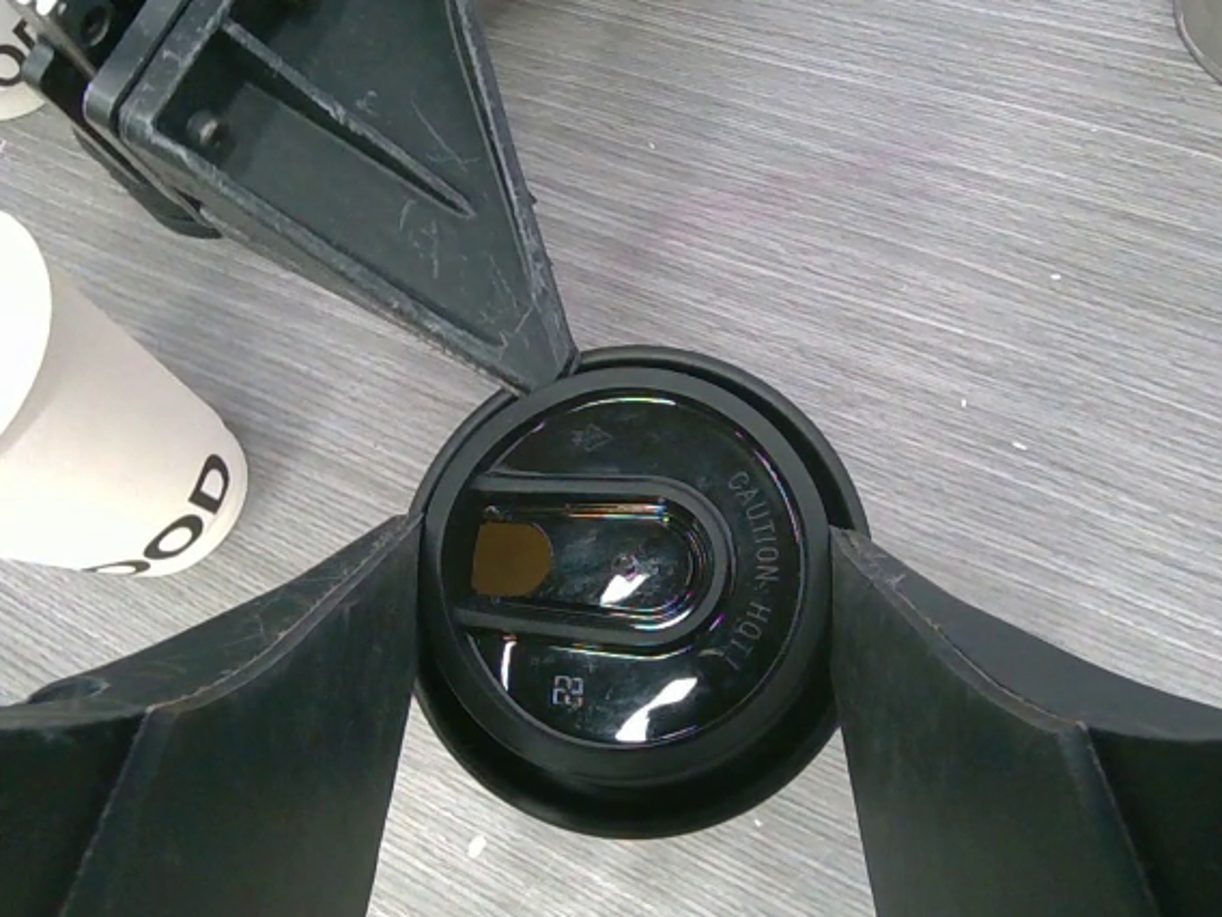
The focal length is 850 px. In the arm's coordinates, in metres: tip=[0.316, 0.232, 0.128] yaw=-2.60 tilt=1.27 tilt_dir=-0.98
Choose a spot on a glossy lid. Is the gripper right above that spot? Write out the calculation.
Glossy lid: pixel (624, 586)
Spot straight below the gripper: (622, 554)
Offset right in the image ≈ 0.002 m
Offset up in the image ≈ -0.007 m
Image right, in the arm's axes = (cos(yaw), sin(yaw)) = (cos(-2.60), sin(-2.60)) = (-0.857, -0.516)
Image up, in the arm's axes = (-sin(yaw), cos(yaw)) = (0.516, -0.857)
Move = offset right × image right + offset up × image up = 0.002 × (-0.857, -0.516) + (-0.007) × (0.516, -0.857) = (-0.005, 0.005) m
Goal = tip + move = (0.316, 0.232) + (-0.005, 0.005) = (0.311, 0.237) m
Distance to move = √((-0.005)² + 0.005²) = 0.007 m
Lined up (within 0.02 m)? 0.007 < 0.02, so yes
